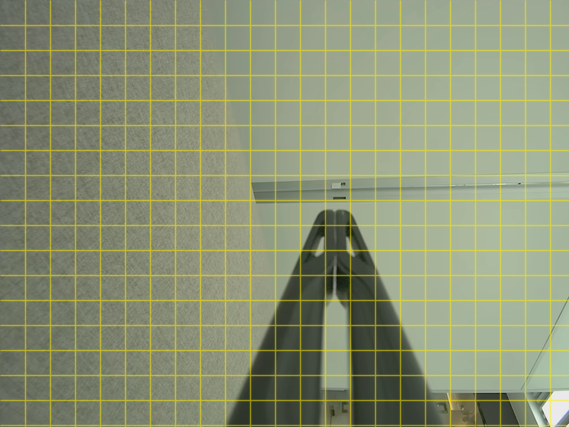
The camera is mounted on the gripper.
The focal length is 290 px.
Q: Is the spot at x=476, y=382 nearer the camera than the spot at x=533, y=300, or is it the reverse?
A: The spot at x=533, y=300
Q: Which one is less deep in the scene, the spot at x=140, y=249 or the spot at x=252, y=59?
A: The spot at x=140, y=249
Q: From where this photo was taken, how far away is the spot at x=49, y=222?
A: 15.1 cm
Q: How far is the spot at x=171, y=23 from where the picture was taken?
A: 24.1 cm
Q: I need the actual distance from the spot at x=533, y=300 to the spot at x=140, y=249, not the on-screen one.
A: 107.1 cm
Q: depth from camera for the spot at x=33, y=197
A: 14.3 cm
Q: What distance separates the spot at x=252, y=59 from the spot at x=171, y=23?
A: 41.4 cm
